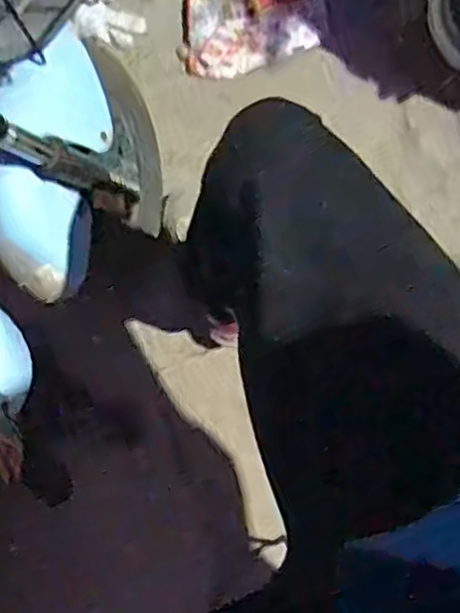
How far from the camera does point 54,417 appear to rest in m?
1.028

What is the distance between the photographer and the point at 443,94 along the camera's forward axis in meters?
1.288

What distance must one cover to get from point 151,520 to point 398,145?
2.477ft

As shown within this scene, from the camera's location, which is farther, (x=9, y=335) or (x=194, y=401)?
(x=194, y=401)

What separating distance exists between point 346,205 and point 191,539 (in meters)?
0.637

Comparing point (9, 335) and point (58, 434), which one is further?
point (58, 434)

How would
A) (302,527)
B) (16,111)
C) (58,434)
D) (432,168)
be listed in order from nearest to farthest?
(302,527) → (16,111) → (58,434) → (432,168)

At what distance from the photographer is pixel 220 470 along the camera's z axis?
3.529ft

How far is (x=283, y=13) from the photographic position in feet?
4.169

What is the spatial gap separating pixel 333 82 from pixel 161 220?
0.415 meters

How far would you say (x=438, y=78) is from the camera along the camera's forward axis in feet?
4.228

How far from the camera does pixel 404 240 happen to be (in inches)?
21.69

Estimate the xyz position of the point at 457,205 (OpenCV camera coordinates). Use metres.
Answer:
(0.386, -0.172, 1.221)

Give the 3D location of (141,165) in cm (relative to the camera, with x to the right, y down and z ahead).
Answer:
(-14.3, -22.6, 112.1)

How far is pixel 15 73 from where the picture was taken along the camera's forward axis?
0.787 meters

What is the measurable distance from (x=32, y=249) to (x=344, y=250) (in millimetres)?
433

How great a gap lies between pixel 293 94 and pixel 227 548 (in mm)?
774

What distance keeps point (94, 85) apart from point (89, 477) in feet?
1.806

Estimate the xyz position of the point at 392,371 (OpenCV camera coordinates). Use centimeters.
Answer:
(12.5, 5.0, 54.7)

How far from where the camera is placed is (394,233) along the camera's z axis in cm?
55.3

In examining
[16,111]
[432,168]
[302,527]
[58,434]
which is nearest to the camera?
[302,527]

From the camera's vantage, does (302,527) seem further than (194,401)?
No

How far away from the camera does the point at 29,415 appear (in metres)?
1.013
